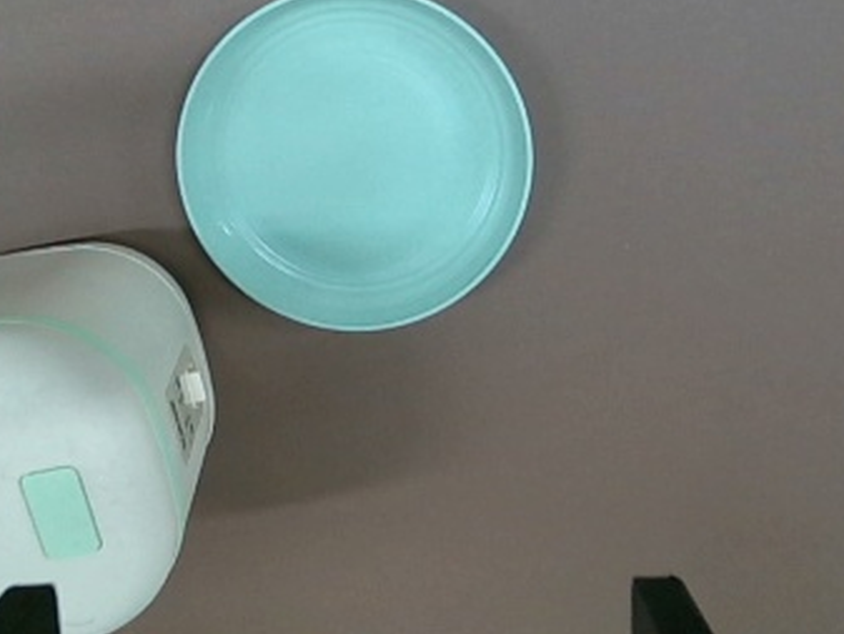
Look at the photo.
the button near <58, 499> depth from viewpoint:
42 cm.
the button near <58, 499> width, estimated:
3 cm.
